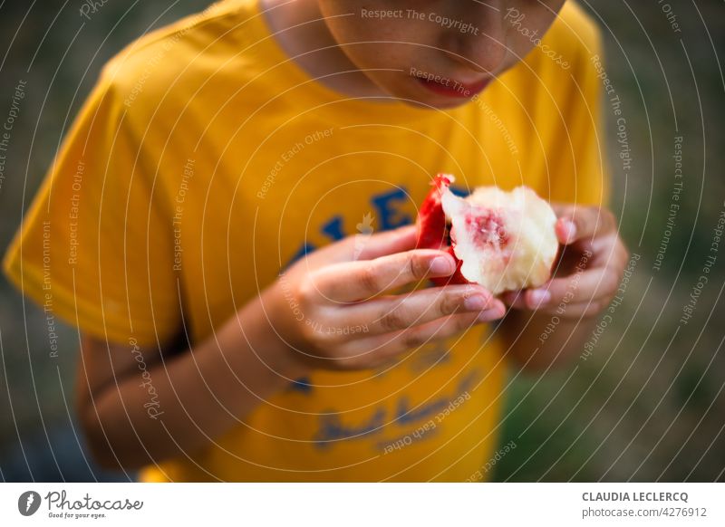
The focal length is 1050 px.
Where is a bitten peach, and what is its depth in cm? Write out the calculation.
Pixel: (490, 235)
Opposite edges: (421, 210), (555, 257)
Size in pixels = sqrt((555 - 421)^2 + (257 - 210)^2) = 142 px
Real size ≈ 6.3 cm
Distance from the camera = focal length * real size / size in pixels = 1050 * 6.3 / 142 = 46.6 cm
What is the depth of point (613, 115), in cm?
54.6
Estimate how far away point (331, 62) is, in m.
0.466
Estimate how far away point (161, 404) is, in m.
0.486
